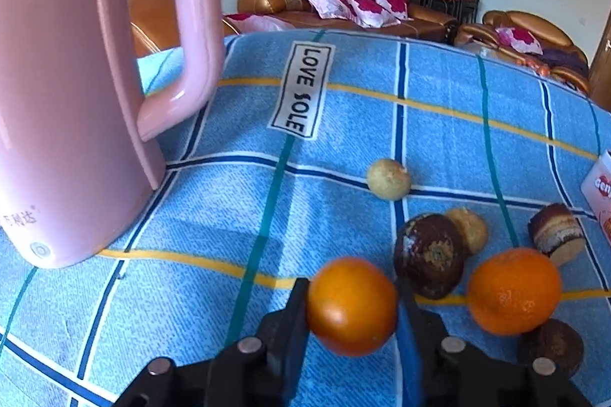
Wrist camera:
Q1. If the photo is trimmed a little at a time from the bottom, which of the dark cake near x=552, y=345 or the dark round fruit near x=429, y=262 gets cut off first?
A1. the dark cake

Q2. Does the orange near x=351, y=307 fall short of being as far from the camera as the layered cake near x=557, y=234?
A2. yes

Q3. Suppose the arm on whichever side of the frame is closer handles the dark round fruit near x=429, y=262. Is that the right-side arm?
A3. yes

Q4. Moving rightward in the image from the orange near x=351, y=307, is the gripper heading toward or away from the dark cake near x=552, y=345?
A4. toward

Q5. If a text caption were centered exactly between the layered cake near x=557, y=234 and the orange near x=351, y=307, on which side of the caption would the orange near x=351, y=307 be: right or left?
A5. left

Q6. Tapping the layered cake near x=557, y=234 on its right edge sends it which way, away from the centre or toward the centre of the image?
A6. toward the centre

